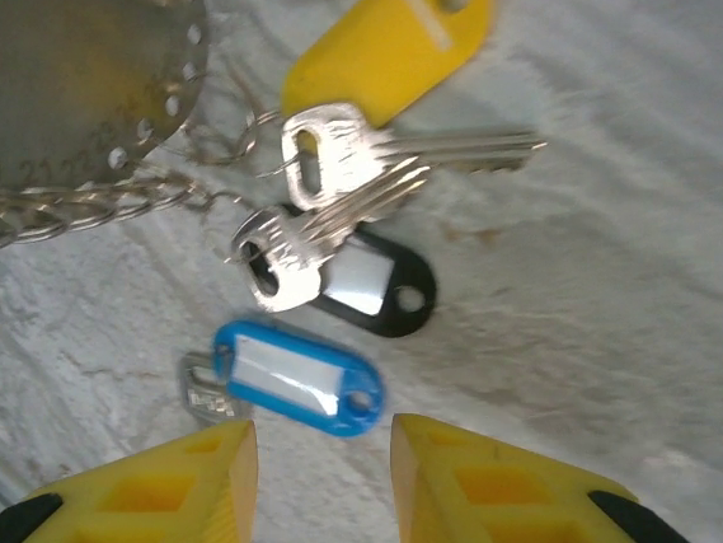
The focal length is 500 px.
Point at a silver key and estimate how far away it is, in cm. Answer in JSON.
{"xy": [282, 249], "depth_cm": 12.0}
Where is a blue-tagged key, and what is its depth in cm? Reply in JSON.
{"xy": [315, 383], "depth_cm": 12.4}
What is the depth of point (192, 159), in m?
0.130
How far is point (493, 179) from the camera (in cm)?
9.7
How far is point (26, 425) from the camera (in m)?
0.196
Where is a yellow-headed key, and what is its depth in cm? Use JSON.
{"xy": [407, 36], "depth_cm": 9.5}
